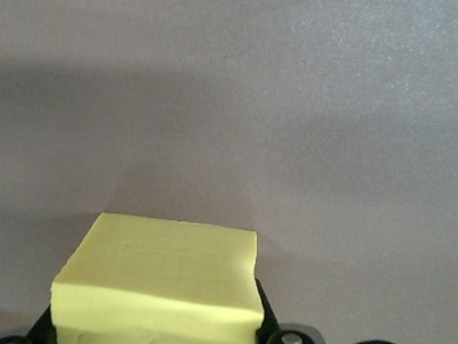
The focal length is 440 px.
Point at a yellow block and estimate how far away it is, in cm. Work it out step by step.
Location: (157, 304)
Edges: (51, 311), (261, 311)
Size in pixels = 261 - 51 = 210 px
Real size ~ 5.8 cm
Distance from the camera = focal length * real size / size in pixels = 440 * 5.8 / 210 = 12.2 cm
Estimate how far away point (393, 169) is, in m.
0.168
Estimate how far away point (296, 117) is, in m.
0.167
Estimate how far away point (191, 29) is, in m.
0.164
